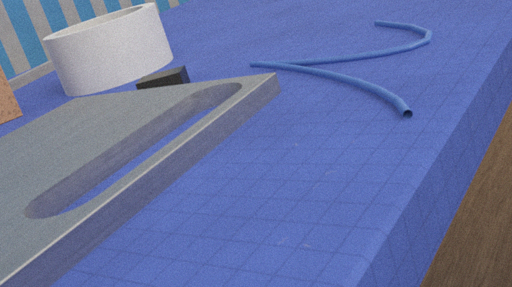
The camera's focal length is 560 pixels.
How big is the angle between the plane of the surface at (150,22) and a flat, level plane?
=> 90°
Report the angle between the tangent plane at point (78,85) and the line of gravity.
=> 0°
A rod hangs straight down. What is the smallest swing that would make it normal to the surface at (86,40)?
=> 90°
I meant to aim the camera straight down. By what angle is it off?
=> 69°
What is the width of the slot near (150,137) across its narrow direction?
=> 34 mm
